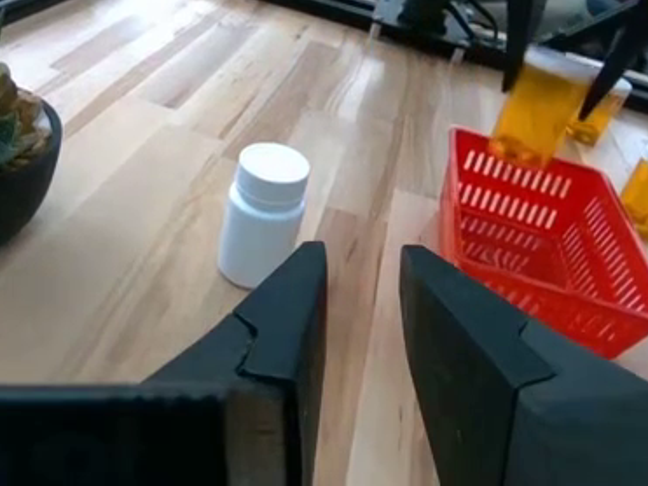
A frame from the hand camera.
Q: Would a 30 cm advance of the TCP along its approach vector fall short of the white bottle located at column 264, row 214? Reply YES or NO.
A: NO.
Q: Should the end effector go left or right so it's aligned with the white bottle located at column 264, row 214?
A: left
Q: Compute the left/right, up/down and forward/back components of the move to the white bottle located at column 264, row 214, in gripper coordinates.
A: 3.7 cm to the left, 5.5 cm down and 15.4 cm forward.
